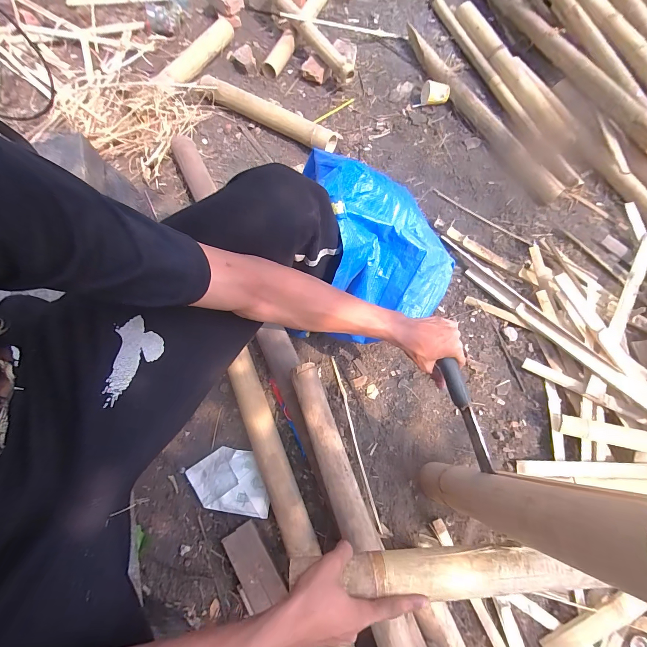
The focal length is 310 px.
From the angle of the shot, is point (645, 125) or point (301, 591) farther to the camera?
point (645, 125)

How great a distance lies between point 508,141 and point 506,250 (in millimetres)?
409

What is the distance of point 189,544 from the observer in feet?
2.163

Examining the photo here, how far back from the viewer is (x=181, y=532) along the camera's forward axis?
26.26 inches

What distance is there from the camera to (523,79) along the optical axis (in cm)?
108.6

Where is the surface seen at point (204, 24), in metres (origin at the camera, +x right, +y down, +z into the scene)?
(-0.469, -1.181, 1.225)

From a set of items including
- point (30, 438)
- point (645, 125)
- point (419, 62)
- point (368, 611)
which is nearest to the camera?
point (30, 438)

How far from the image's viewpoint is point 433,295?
2.293ft

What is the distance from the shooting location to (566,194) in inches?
36.33

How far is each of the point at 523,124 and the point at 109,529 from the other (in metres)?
1.445

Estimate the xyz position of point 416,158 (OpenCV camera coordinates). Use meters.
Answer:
(0.300, -0.536, 1.005)

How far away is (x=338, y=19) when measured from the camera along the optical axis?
1223 mm

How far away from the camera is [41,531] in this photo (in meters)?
0.309

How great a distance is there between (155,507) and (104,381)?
49.1 centimetres

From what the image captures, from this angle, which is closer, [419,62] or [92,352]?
[92,352]

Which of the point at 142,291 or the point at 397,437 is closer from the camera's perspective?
the point at 142,291

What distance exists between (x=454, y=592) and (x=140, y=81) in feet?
4.972

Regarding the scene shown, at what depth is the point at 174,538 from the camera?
66.3 cm

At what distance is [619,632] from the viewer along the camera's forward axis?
59.8 centimetres

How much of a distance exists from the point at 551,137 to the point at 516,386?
0.818 m

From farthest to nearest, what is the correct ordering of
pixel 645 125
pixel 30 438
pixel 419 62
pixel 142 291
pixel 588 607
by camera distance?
pixel 419 62, pixel 645 125, pixel 588 607, pixel 30 438, pixel 142 291

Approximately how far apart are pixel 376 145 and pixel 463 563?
1.079 metres

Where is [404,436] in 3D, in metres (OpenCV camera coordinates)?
(0.192, 0.269, 0.735)
